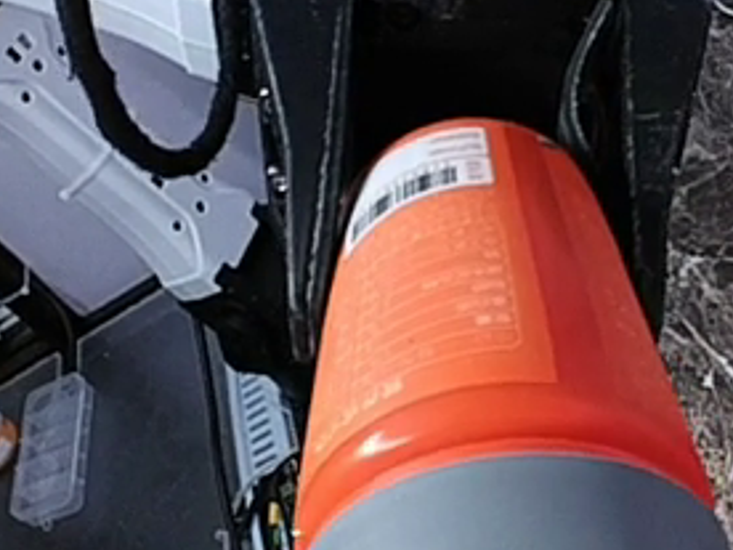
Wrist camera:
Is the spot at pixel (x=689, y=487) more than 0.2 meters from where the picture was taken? No
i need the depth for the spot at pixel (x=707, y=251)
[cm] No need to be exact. 54 centimeters.
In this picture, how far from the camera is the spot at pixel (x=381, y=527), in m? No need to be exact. 0.09 meters or so.
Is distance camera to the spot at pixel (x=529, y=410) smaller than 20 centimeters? Yes
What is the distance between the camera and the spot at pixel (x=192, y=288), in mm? The camera is 522 millimeters from the spot at pixel (x=192, y=288).
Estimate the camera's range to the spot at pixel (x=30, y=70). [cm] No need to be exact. The camera is 44 centimeters from the spot at pixel (x=30, y=70).
